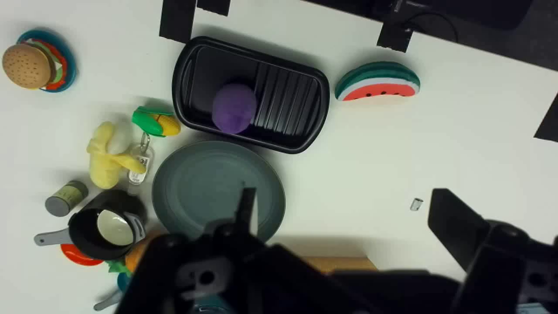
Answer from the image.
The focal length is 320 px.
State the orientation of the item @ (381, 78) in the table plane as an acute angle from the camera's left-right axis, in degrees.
7°

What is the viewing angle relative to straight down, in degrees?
25°

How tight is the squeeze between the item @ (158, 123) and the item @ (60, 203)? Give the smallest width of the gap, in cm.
8.2cm

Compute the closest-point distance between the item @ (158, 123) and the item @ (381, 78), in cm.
27.0cm

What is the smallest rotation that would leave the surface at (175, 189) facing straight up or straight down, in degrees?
25°

